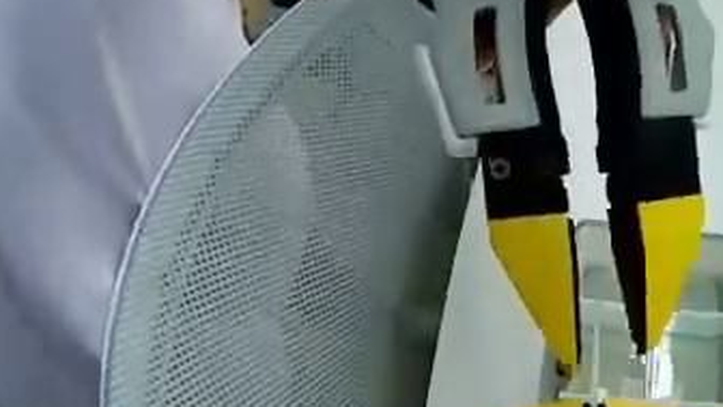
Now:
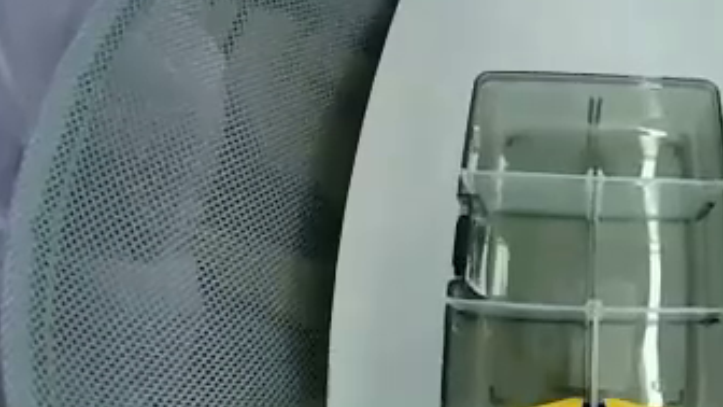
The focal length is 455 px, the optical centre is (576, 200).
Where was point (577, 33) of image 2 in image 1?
hidden
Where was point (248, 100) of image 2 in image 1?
[361, 204]
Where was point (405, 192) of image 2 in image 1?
[497, 303]
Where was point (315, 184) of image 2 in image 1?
[409, 284]
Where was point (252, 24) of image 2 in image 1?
[368, 136]
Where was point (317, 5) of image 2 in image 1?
[420, 126]
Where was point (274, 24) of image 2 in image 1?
[385, 139]
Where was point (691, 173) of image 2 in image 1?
out of view
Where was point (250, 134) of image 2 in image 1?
[361, 235]
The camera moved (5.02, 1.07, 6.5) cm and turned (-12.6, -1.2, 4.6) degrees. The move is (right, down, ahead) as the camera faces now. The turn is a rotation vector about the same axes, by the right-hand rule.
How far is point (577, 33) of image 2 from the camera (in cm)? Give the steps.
Same point in image 1: hidden, so can't triangulate
Depth ≈ 27.1 cm
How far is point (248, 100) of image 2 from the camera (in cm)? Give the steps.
Same point in image 1: (361, 204)
Lens distortion: too large to triangulate
Depth ≈ 20.3 cm
